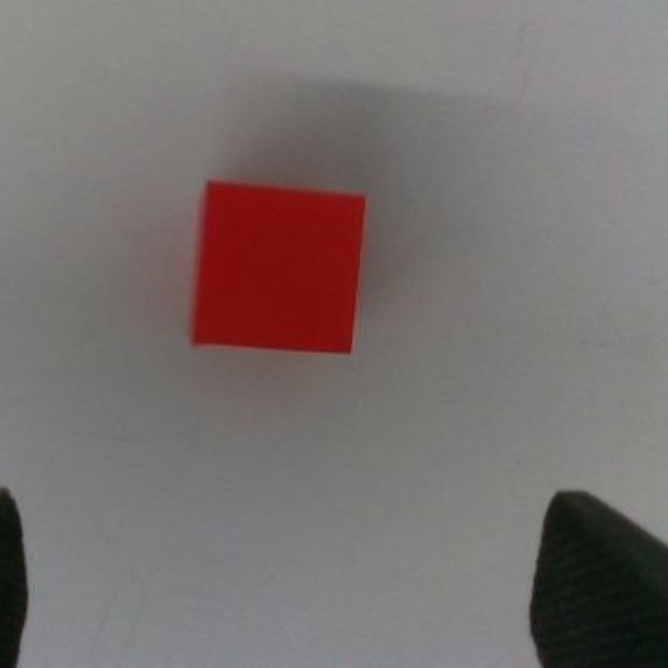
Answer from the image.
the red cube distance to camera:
9.9 inches
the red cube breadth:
1.9 inches
